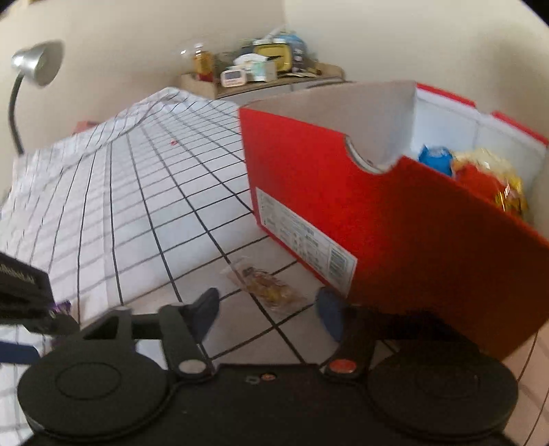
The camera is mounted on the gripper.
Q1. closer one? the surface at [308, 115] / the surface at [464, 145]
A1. the surface at [308, 115]

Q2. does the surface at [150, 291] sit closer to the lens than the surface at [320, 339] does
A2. no

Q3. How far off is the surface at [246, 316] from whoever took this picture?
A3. 16.1cm

